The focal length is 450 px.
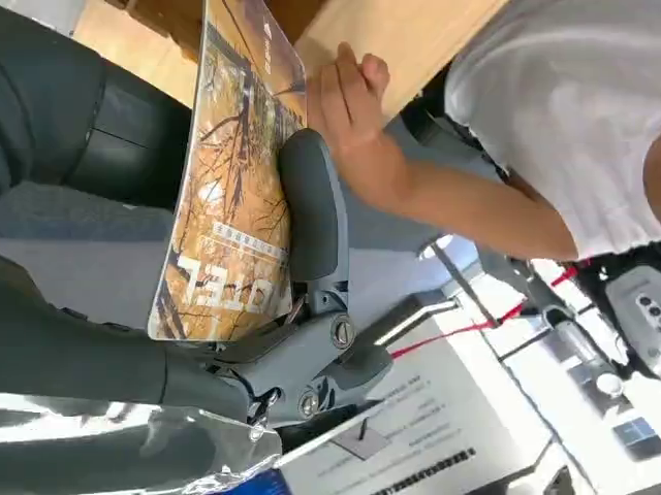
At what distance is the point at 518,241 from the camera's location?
76.3 centimetres

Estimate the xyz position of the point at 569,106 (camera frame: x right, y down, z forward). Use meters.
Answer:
(0.369, -0.219, 0.721)

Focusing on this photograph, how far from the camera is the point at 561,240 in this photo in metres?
0.766

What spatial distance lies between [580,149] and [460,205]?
8.05 inches

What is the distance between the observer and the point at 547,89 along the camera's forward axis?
2.423ft

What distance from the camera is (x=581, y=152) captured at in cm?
72.3

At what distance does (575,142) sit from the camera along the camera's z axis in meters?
0.726

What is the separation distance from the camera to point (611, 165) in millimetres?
705

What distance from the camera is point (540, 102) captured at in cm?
74.9

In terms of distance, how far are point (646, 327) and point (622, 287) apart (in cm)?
15.4

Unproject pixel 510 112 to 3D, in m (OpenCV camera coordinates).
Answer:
(0.308, -0.232, 0.793)

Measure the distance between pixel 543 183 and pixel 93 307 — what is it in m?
2.188

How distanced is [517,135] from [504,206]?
14.1 cm

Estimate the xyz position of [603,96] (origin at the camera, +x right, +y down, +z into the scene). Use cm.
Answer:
(40.6, -22.6, 69.6)

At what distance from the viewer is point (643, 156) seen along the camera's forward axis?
67.9 cm

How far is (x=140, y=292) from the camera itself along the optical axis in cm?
233.5

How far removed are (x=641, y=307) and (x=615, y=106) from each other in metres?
1.241

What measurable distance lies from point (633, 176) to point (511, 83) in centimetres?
24.6
